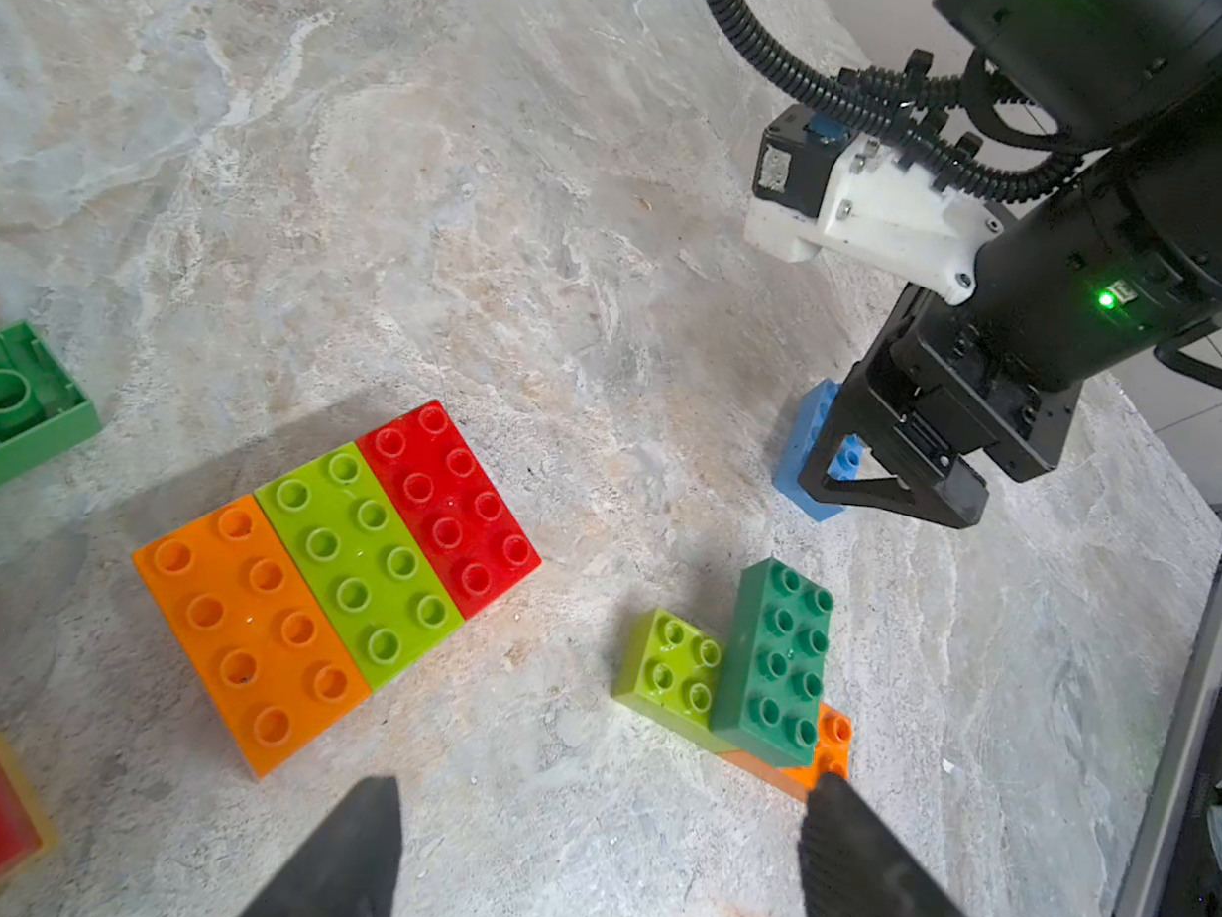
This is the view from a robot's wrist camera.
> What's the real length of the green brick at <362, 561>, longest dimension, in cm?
6.2cm
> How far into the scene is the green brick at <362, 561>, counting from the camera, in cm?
19.2cm
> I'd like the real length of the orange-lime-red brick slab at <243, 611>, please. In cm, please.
6.2cm
